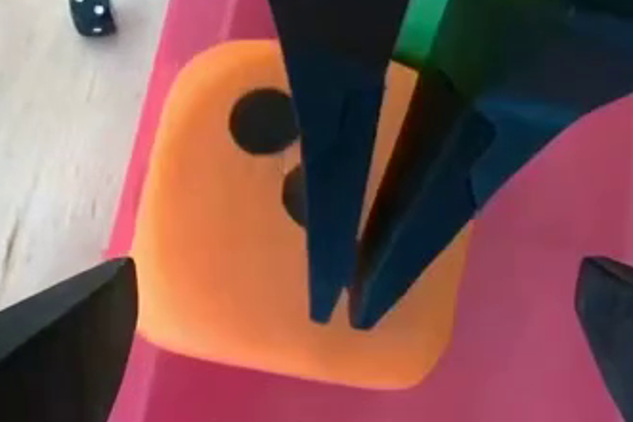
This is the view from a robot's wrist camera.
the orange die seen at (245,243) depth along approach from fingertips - 0.031 m
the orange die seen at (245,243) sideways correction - Left by 0.024 m
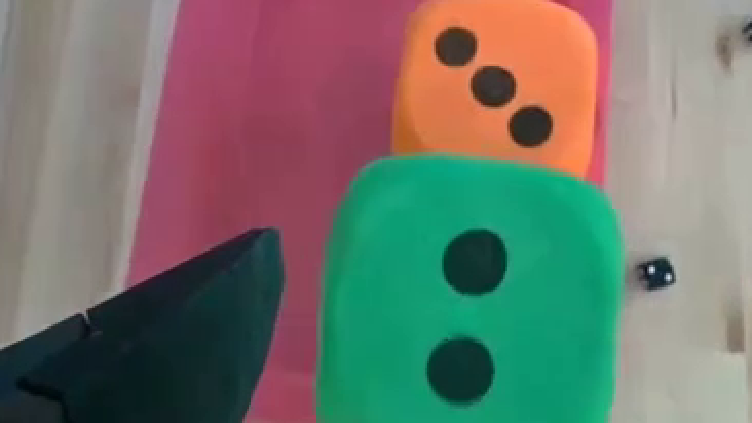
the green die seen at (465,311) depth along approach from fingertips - 0.050 m
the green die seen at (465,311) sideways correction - Left by 0.013 m
